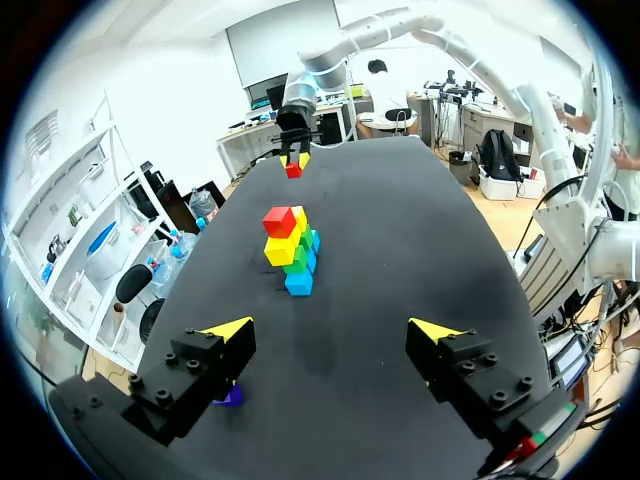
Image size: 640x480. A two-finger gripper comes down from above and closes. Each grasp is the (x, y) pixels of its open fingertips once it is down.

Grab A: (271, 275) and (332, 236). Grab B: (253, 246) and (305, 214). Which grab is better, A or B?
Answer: B

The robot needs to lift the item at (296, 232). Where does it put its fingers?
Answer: [[256, 240], [307, 217]]

